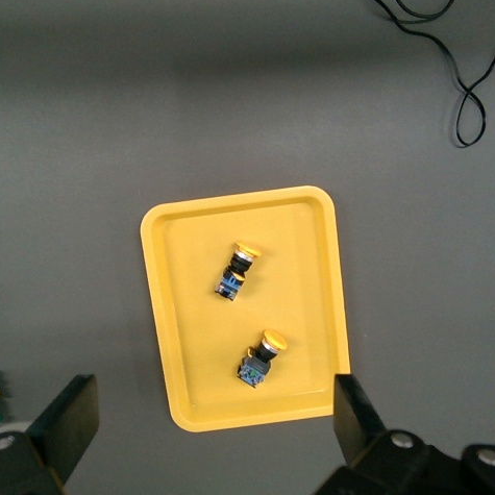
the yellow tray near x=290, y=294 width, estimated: 26 cm.
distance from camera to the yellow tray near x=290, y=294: 59 cm.
